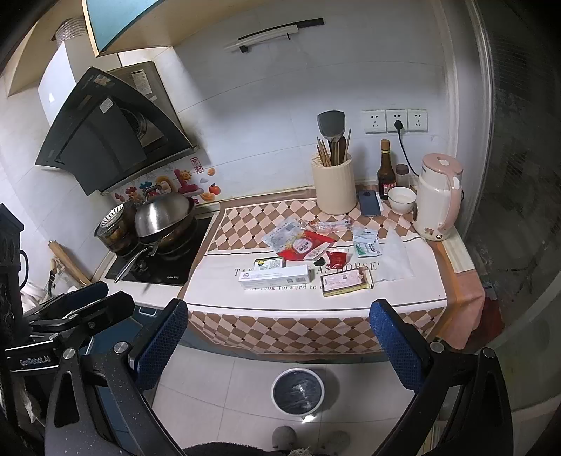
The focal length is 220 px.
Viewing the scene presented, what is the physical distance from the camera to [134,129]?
0.636m

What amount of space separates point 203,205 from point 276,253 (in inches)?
22.83

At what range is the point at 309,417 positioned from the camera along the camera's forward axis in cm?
86.5

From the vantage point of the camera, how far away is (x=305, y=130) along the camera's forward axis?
75.4cm

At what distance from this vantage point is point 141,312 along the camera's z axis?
0.833 metres

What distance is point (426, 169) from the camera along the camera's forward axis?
0.491 m

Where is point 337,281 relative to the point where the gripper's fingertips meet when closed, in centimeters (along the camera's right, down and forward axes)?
(16.2, 8.8, 46.1)

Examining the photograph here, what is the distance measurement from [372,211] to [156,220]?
84.4cm

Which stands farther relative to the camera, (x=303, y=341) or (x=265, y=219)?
(x=265, y=219)

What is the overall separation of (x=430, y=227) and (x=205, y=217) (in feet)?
3.234

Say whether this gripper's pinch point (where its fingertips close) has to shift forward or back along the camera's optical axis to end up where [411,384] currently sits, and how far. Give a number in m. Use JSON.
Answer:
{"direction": "back", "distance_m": 0.069}

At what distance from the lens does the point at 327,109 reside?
2.230ft

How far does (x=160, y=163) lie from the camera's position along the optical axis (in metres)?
0.847

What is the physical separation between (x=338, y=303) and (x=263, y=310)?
0.214m

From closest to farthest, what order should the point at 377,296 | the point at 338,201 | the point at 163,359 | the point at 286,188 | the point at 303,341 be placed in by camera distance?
the point at 163,359 → the point at 377,296 → the point at 303,341 → the point at 338,201 → the point at 286,188

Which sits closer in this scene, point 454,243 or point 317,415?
point 454,243

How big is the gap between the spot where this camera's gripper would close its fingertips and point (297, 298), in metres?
0.487

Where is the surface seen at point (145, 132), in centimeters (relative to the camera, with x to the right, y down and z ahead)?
(-57.1, -44.4, 70.4)

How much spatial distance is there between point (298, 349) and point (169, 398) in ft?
3.783

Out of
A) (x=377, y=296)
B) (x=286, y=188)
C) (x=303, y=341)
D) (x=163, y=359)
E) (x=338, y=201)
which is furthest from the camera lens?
(x=286, y=188)

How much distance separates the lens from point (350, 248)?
0.670 metres

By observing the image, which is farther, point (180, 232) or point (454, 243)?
point (180, 232)

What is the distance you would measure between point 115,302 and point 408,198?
838 millimetres

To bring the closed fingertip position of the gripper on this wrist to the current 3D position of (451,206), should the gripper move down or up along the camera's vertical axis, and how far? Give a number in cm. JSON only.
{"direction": "up", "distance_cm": 12.0}

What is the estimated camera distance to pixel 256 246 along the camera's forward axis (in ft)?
2.628

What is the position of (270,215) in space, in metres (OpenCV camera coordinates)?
(-0.044, -0.095, 0.922)

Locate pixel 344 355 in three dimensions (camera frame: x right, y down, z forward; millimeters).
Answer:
(237, 436, 684)
